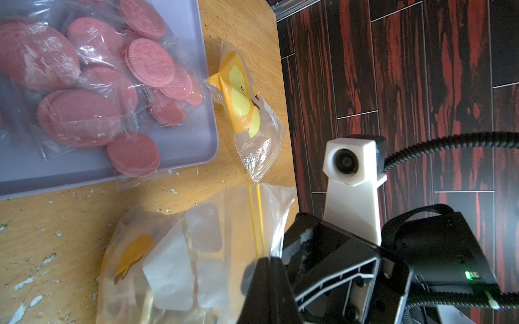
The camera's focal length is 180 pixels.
Tell me the along-axis distance from the gripper's tips to the lilac tray at pixel [192, 152]. (in m) Number only. 0.178
How far am I from the ziploc bag at pixel [258, 128], measured at the fingertips? (in m) Number only. 0.238
The lilac tray at pixel [192, 152], left of the hand or right of it? left
